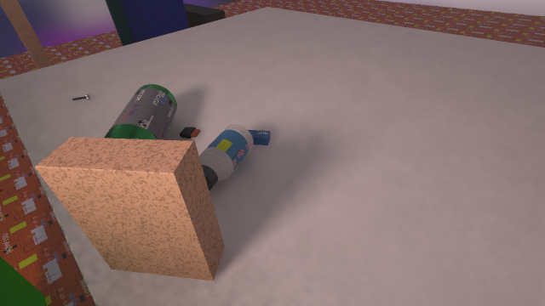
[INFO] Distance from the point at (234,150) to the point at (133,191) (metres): 0.173
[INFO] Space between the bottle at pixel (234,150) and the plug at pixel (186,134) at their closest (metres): 0.063
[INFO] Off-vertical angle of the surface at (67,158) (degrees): 90
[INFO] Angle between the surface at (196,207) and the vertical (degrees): 0
